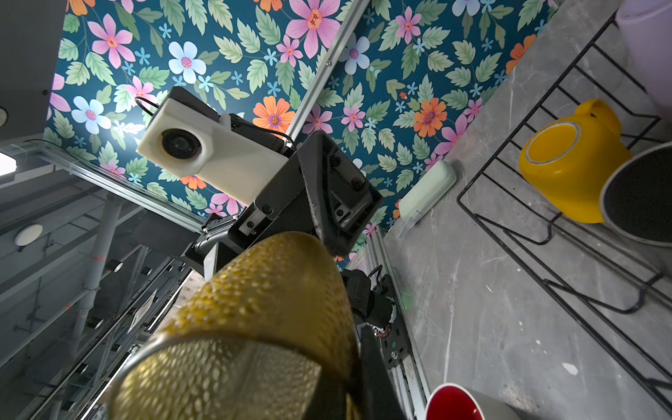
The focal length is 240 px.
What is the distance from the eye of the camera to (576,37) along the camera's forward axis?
453mm

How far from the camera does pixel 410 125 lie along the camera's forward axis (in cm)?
69.5

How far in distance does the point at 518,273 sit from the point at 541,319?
6.4cm

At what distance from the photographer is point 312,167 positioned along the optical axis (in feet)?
0.454

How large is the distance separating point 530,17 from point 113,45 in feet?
3.414

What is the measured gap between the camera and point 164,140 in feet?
0.481

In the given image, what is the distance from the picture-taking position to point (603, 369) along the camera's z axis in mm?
234

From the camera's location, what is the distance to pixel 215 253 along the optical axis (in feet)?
0.559

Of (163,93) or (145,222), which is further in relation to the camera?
(145,222)

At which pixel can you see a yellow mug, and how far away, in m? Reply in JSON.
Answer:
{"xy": [567, 170], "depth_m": 0.233}

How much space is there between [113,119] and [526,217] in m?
0.992

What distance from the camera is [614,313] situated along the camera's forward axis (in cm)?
24.5

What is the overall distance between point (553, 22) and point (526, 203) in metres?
0.444

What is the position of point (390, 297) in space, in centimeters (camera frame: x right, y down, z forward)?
(9.1, 21.1, 55.9)

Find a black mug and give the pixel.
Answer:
[639,196]

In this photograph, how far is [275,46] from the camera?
0.593 m

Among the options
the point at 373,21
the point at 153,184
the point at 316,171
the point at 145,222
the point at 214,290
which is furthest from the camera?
the point at 145,222

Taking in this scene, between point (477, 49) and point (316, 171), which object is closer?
point (316, 171)

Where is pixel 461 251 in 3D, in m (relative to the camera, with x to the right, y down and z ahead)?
(0.210, 0.088, 0.453)
